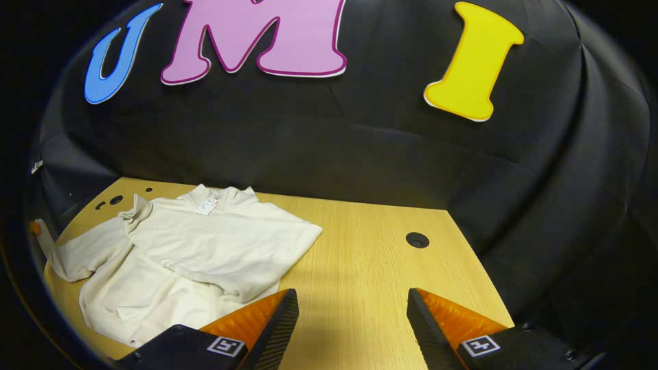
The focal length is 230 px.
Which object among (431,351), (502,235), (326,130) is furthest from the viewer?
(502,235)

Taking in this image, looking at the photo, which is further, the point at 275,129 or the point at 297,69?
the point at 275,129

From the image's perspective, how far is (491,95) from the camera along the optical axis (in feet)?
1.05

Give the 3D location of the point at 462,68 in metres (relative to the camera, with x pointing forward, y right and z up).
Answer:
(0.299, 0.236, 0.253)

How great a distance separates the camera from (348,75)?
1.108 feet

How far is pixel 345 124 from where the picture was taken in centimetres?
40.7

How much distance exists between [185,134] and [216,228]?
0.830ft

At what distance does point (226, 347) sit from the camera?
61mm

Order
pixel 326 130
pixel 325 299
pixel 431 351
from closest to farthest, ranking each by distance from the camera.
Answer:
pixel 431 351 → pixel 325 299 → pixel 326 130

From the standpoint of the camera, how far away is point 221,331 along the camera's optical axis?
80 millimetres

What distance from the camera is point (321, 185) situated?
52.8cm

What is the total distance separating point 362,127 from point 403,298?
14.18 inches

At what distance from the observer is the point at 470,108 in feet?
1.15

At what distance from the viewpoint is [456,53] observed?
0.28 meters

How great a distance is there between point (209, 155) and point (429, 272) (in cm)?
56.3

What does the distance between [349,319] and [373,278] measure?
10.2 cm

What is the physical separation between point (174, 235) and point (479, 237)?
0.80m

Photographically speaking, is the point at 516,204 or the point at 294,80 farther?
the point at 516,204

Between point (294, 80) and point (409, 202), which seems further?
point (409, 202)

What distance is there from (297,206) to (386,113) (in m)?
0.32

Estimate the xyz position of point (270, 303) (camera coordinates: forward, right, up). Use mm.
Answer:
(120, -40, -85)

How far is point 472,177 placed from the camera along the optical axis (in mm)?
467

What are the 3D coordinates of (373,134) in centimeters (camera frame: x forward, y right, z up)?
(41.8, 8.7, 11.5)
